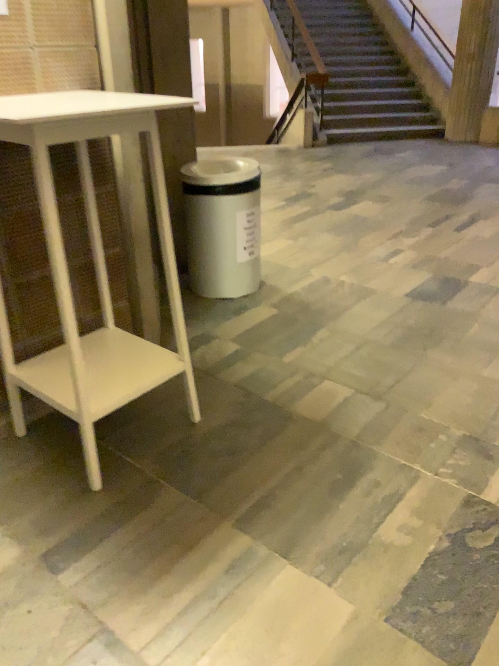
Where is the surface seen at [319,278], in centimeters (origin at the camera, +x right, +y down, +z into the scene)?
(45, -30, 350)

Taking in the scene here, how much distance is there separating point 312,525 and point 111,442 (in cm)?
82

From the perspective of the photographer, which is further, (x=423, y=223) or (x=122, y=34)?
(x=423, y=223)

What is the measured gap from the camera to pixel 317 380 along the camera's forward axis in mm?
2439

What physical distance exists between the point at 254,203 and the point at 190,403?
1.41 m

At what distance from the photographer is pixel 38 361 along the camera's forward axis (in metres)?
2.04

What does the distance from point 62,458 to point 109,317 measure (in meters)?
0.58

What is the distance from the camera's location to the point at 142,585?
151 centimetres

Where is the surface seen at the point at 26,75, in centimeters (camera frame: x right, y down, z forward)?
(-73, -82, 182)

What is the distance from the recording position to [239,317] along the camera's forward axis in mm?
3021

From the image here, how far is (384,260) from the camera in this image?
376 cm

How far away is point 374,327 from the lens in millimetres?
2881

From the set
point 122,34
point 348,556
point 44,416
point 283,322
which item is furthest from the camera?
point 283,322

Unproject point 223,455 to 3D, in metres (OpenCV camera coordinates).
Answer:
(-0.09, 0.47, 2.00)

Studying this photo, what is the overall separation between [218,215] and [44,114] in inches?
65.4

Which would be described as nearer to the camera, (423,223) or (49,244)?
(49,244)

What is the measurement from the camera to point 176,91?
3188 mm

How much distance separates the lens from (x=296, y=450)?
2018mm

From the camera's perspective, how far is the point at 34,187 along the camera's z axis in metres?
1.74

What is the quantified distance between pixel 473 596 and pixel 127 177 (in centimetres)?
187

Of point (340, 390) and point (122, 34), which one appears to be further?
point (340, 390)

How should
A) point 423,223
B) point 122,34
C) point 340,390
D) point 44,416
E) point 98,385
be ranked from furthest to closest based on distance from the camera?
point 423,223 > point 340,390 > point 44,416 > point 122,34 > point 98,385

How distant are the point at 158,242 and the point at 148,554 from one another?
1.15m
